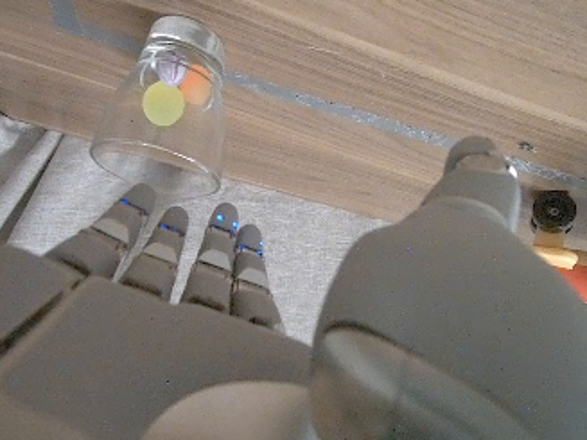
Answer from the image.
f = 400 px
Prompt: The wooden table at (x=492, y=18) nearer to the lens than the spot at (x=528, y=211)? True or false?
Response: true

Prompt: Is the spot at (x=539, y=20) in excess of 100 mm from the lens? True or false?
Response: true

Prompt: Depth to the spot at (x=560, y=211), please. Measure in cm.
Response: About 45.8 cm from the camera.

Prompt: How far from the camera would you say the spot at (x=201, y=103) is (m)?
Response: It's roughly 0.275 m from the lens.

